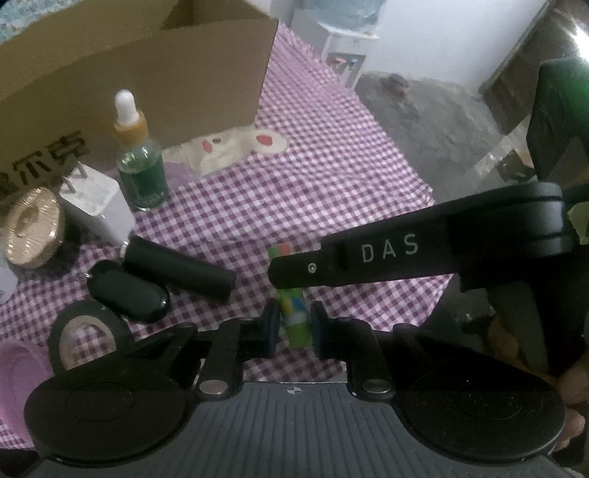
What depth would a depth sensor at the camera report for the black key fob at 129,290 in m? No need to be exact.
0.15
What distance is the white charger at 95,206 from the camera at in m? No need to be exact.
0.13
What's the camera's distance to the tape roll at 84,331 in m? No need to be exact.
0.14
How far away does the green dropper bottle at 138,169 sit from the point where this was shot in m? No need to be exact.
0.14
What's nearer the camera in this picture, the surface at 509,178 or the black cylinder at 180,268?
black cylinder at 180,268
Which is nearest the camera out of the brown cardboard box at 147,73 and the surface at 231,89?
brown cardboard box at 147,73
